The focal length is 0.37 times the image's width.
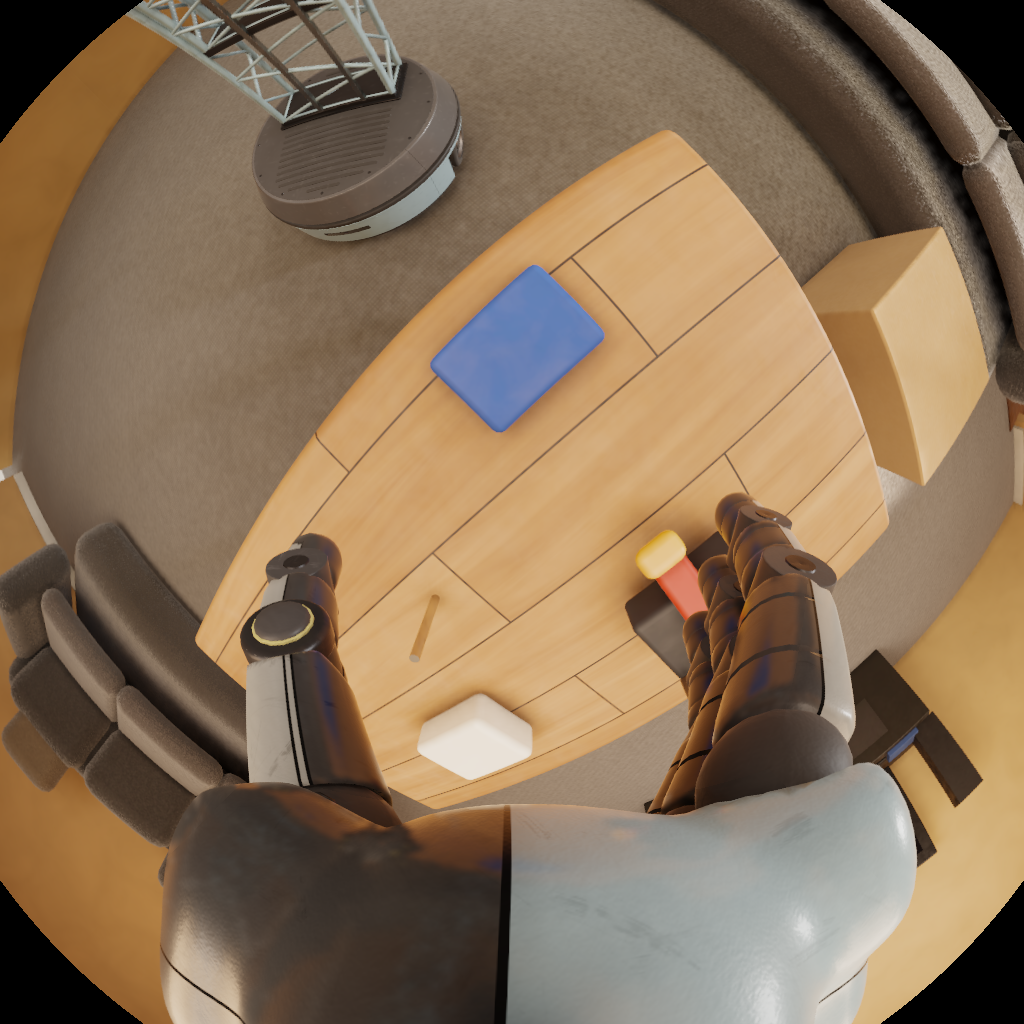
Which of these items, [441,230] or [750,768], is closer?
[750,768]

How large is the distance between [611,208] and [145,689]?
2.76 metres

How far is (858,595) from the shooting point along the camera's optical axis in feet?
4.34

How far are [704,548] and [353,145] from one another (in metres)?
1.10

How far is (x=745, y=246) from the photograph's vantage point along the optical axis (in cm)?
26.1

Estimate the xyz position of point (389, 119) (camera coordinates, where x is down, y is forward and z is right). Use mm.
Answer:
(-942, 526, -294)

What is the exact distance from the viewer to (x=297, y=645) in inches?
3.33

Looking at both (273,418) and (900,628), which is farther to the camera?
(900,628)

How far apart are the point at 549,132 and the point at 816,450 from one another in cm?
119.6

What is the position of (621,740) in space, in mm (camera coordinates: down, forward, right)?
(1170, 1649, 560)

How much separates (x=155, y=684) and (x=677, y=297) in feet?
8.30

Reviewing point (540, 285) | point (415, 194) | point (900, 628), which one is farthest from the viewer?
point (900, 628)

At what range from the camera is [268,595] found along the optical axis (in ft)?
0.35

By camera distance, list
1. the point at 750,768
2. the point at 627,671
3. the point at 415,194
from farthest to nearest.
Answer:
1. the point at 415,194
2. the point at 627,671
3. the point at 750,768

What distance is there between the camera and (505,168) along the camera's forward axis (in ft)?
2.65

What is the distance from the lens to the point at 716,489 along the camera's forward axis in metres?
0.35

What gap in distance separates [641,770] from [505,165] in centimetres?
283.6

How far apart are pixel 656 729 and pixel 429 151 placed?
7.890ft

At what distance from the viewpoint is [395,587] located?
1.337 feet

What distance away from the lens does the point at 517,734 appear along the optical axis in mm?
443

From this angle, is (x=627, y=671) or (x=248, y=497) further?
(x=248, y=497)

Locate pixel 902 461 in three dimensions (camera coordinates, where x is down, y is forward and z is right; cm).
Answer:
(-14.8, 68.4, 114.3)

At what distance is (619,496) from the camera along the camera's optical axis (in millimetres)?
362
